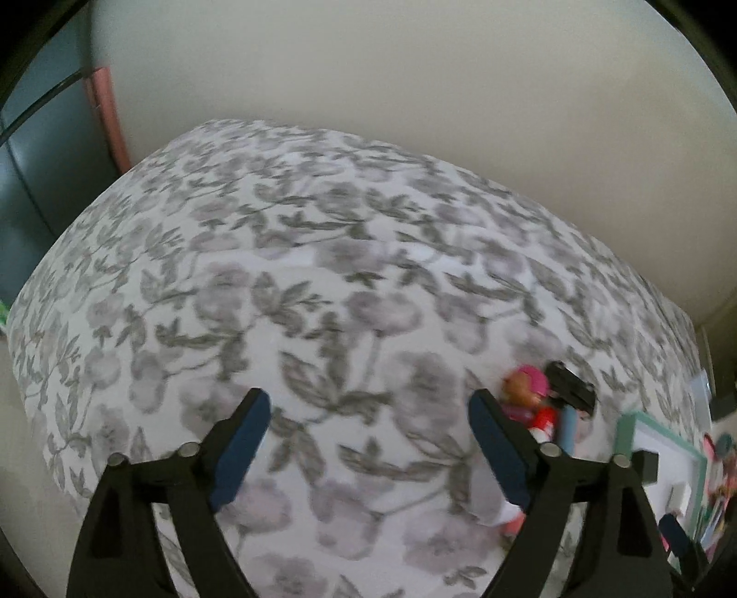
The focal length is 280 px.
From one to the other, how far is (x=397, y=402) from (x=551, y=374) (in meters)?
0.14

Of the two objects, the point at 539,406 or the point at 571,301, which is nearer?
the point at 539,406

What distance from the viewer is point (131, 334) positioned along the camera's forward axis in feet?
0.71

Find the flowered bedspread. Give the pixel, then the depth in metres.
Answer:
[323, 276], 0.271 metres

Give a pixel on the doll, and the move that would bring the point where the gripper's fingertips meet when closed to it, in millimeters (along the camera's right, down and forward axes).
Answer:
(528, 391), offset (126, 24, 60)

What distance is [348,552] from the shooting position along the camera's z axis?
0.492 ft

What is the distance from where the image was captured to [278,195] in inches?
13.27

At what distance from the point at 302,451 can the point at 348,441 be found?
3.5cm

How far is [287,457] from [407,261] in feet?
0.70

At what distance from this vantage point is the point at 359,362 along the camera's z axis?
9.02 inches

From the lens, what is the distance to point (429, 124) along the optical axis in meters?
0.40

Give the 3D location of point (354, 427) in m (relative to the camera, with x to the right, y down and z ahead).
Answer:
(-0.009, 0.083, 0.202)

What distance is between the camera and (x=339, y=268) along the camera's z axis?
0.28 metres

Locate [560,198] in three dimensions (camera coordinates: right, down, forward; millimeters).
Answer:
(341, -207, 382)

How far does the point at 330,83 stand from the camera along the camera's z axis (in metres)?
0.40

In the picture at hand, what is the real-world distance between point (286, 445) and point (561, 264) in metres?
0.39

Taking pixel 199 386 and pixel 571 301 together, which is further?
pixel 571 301

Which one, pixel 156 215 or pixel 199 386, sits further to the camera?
pixel 156 215

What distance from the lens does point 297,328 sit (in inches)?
9.44
